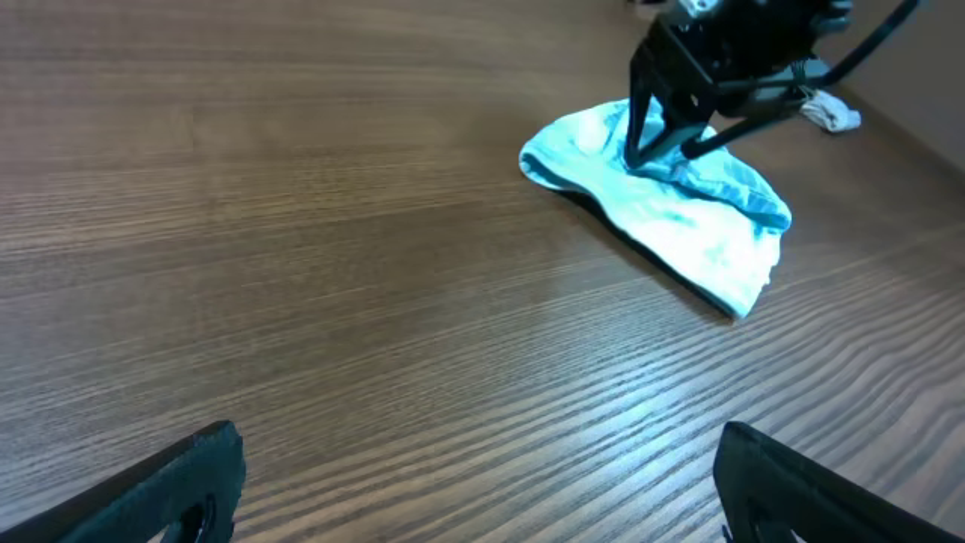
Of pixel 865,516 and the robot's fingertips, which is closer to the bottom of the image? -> Pixel 865,516.
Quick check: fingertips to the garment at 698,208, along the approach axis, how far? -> About 0.280 metres.
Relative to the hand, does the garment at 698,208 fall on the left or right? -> Right.
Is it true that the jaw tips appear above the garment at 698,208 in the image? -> No.
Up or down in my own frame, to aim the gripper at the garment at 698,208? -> Down.
